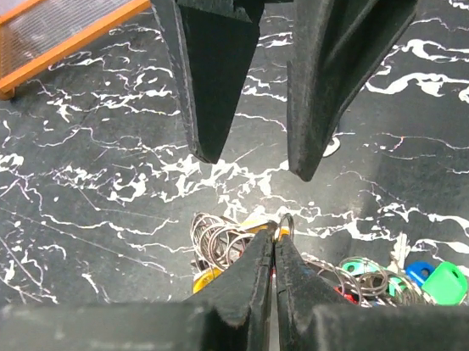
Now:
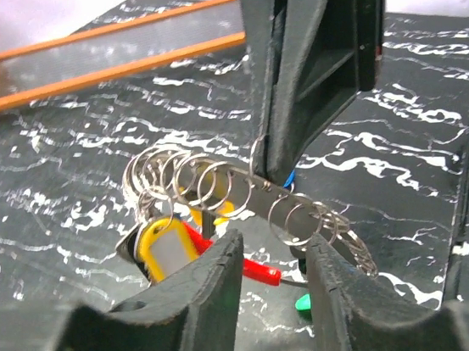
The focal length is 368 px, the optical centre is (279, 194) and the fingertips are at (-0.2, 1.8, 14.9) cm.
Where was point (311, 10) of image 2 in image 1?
out of view
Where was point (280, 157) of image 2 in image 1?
[303, 157]
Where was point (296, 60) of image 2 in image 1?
[315, 23]
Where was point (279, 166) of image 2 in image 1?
[303, 166]
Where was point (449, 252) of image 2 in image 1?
out of view
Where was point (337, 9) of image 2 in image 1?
out of view
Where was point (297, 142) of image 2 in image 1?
[327, 118]
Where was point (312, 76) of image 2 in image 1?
[345, 24]
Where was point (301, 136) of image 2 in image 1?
[332, 109]
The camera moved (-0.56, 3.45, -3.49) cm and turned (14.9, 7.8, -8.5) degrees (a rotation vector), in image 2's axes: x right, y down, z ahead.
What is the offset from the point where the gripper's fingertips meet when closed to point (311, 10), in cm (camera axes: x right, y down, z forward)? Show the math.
In image 1: out of view, so can't triangulate
Estimated depth ≈ 14.4 cm
Right of the camera = (x − centre x) × depth / focal length = (311 − 279) × 14.4 / 368 = 1.3 cm
Down from the camera = (y − centre y) × depth / focal length = (10 − 194) × 14.4 / 368 = -7.2 cm
Offset = (right, down, depth) − fingertips = (1.3, -7.2, 14.4) − (-0.2, 1.8, 14.9) = (1.5, -9.0, -0.5) cm
Would the fingertips close on that exact spot? no
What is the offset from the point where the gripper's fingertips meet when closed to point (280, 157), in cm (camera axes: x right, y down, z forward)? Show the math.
In image 1: (303, 157)
Lens distortion: small
Without the rotation = (303, 157) rotated by (-14.9, -7.8, 8.5) degrees = (251, 253)
Parallax in y = 253 − 157 = 96 px
Pixels from centre = 253 − 194 = 59 px
Depth = (focal length × move down − pixels from centre × move ahead) / parallax = (368 × 3.45 − 59 × (-3.49)) / 96 = (1269.6 − (-205.91)) / 96 = 1475.51 / 96 = 15.4 cm
Right of the camera = (x − centre x) × depth / focal length = (280 − 279) × 15.4 / 368 = 0.0 cm
Down from the camera = (y − centre y) × depth / focal length = (157 − 194) × 15.4 / 368 = -1.5 cm
Offset = (right, down, depth) − fingertips = (0.0, -1.5, 15.4) − (-0.2, 1.8, 14.9) = (0.2, -3.3, 0.5) cm
Would the fingertips close on that exact spot? no
